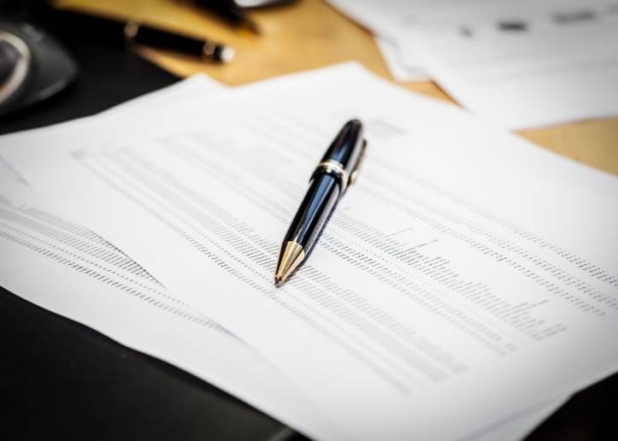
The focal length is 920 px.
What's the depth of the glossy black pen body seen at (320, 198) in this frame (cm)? 46.1 cm
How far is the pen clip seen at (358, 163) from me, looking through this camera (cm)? 51.6 cm
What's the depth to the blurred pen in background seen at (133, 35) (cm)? 62.5 cm
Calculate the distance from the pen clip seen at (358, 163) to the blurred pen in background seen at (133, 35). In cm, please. 20.5 cm
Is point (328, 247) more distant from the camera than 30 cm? yes
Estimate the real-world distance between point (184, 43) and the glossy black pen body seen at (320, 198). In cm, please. 21.2 cm
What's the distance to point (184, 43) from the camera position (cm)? 61.9 cm
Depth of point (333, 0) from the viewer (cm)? 72.7 cm
